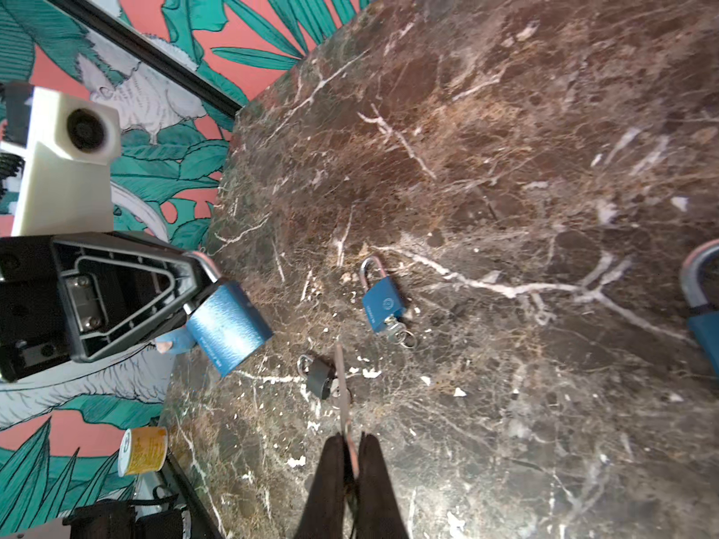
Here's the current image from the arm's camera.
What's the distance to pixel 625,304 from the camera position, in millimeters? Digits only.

176

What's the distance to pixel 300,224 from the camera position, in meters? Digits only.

0.426

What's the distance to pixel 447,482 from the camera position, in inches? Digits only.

8.4

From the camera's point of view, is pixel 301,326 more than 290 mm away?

Yes

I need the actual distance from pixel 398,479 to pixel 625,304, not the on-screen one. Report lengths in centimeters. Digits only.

19.3

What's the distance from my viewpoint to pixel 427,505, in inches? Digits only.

8.6

